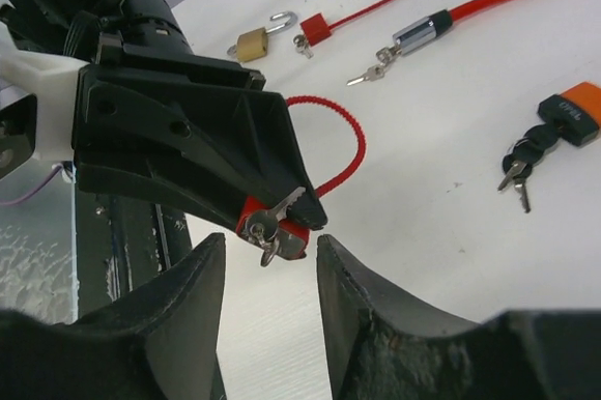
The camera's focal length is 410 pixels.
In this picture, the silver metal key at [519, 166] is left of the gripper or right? I'm going with right.
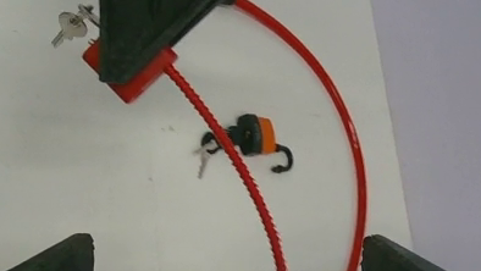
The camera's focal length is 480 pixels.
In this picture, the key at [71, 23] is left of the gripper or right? I'm going with left.
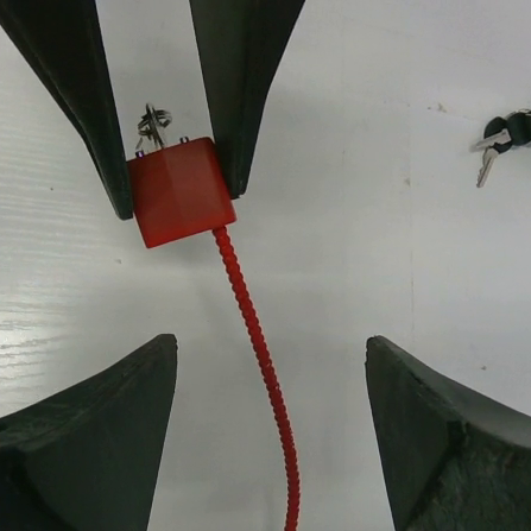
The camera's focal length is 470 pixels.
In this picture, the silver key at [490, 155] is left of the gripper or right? I'm going with right.
